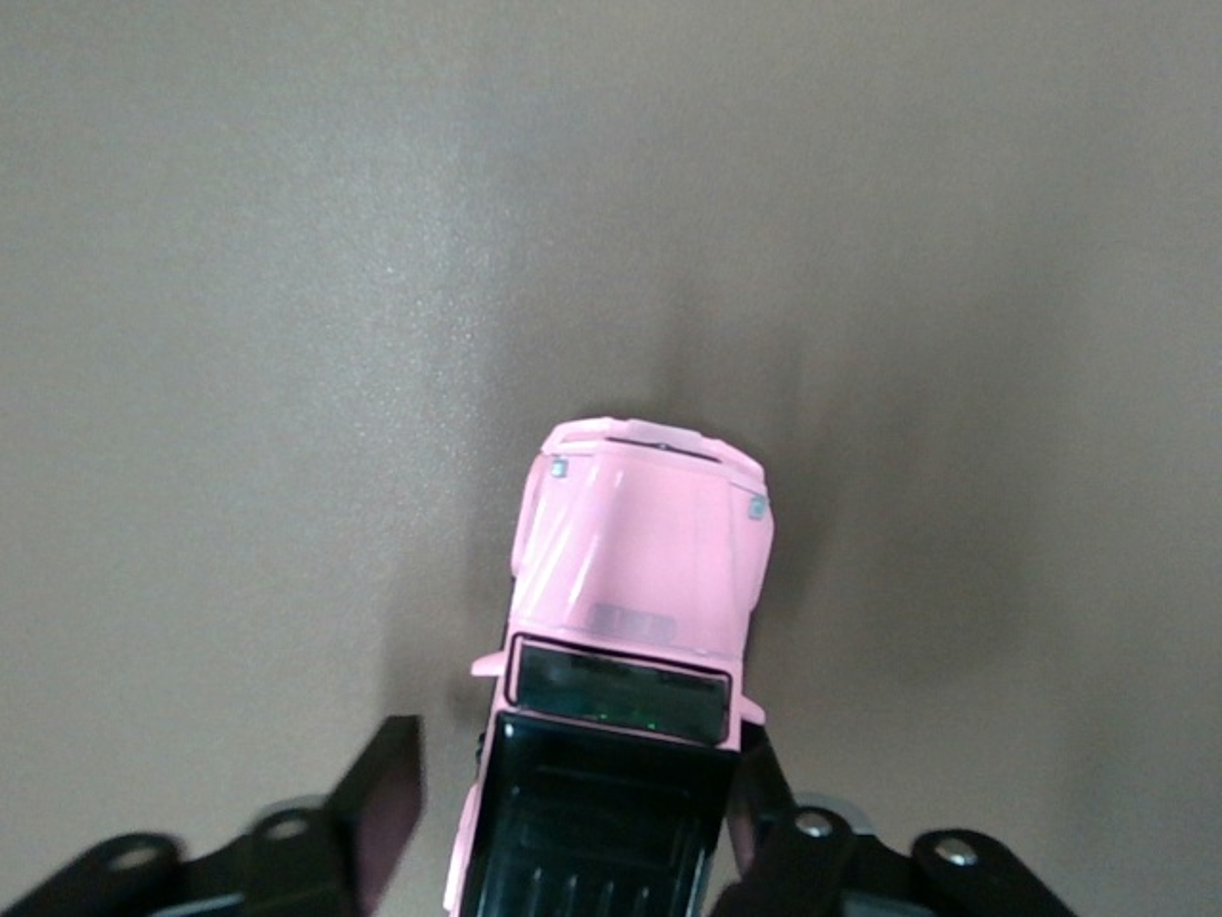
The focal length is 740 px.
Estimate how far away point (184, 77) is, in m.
0.156
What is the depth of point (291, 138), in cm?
15.8
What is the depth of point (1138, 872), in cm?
18.4
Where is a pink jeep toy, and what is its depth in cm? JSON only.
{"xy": [608, 755], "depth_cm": 12.6}
